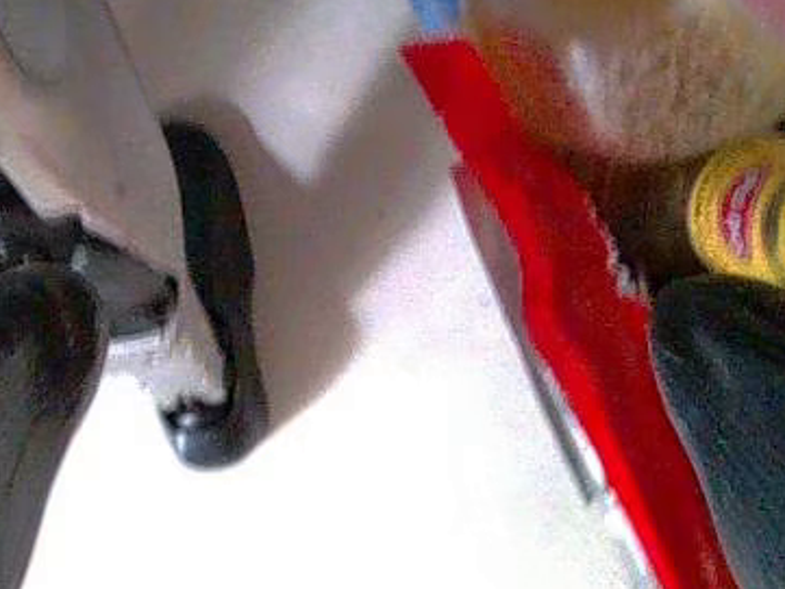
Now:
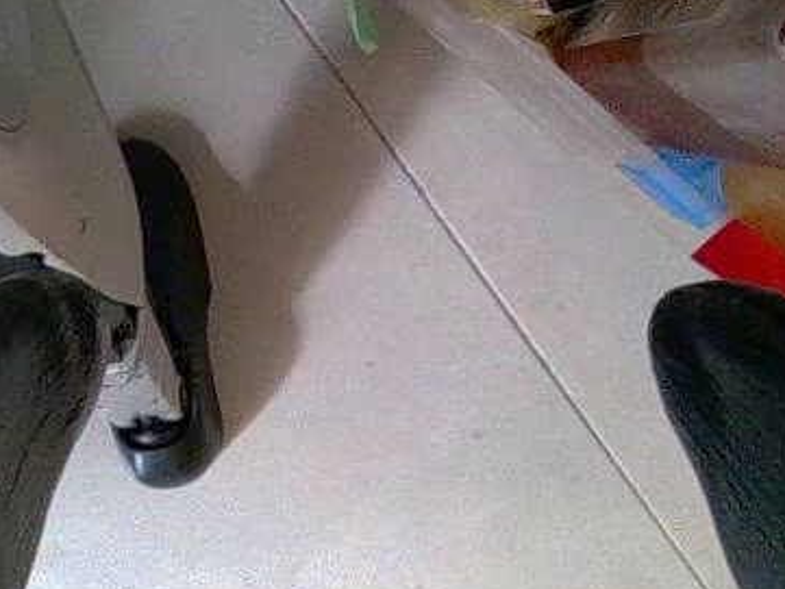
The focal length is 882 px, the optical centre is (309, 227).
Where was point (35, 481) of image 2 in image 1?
on the gripper
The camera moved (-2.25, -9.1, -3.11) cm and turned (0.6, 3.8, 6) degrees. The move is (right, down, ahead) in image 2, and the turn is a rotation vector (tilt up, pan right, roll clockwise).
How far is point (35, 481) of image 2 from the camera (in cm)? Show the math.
Match in image 1: it moves with the camera, so can't triangulate
Depth ≈ 8.8 cm
